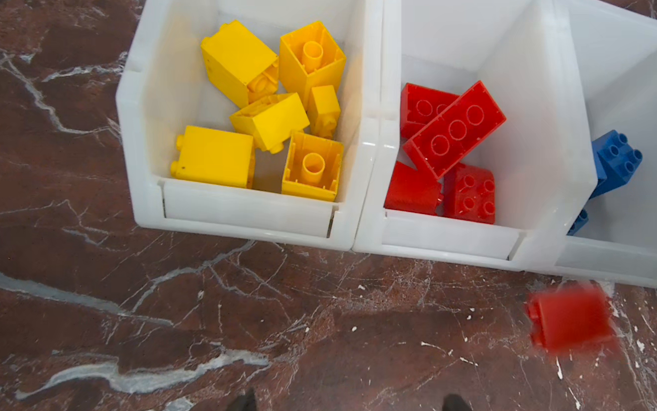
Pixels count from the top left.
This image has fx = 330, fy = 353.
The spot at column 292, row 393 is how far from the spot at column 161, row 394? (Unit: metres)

The distance is about 0.072m.

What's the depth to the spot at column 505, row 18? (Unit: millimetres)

247mm from the camera.

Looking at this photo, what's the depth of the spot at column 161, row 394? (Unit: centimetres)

I'd say 18.7cm.

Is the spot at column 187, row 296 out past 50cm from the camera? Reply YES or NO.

NO

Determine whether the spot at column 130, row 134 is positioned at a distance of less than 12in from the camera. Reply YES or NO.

YES

